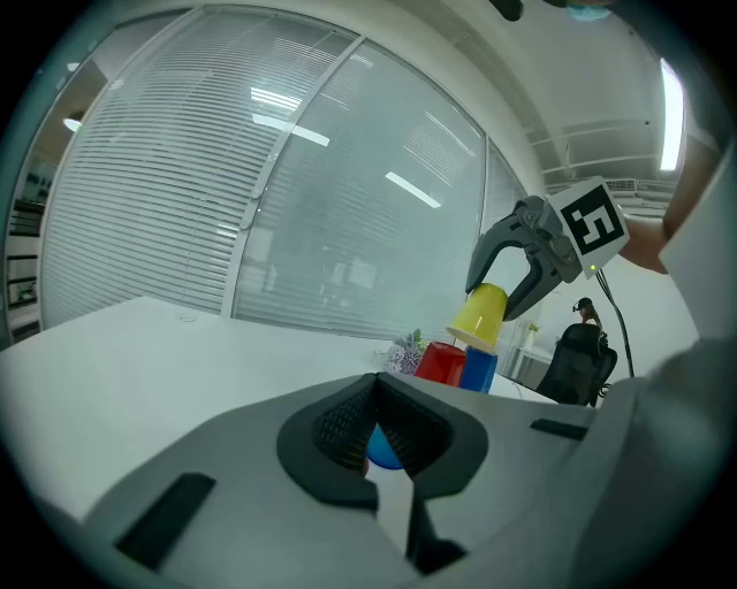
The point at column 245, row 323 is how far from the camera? 0.442 metres
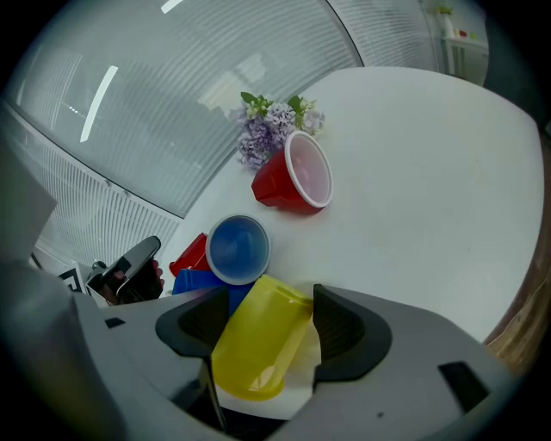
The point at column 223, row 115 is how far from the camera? 0.349 metres
